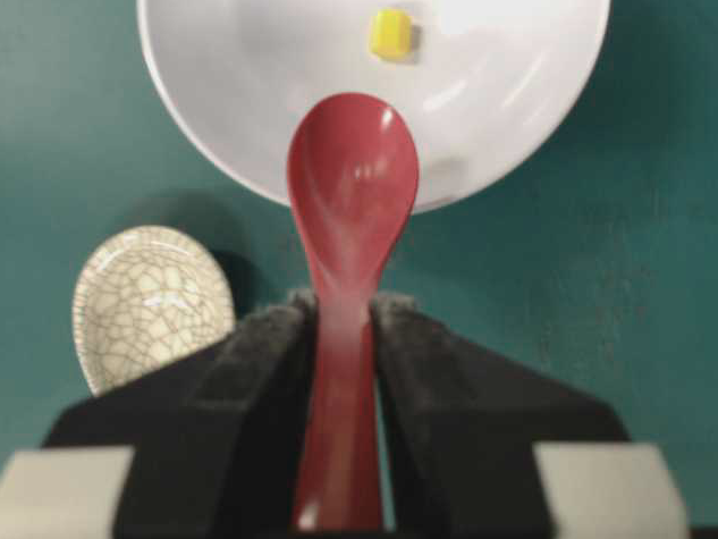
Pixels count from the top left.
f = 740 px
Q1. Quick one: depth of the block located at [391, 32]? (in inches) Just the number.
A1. 10.9

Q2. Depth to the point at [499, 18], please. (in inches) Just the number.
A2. 11.0

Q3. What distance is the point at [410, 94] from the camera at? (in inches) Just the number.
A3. 11.3

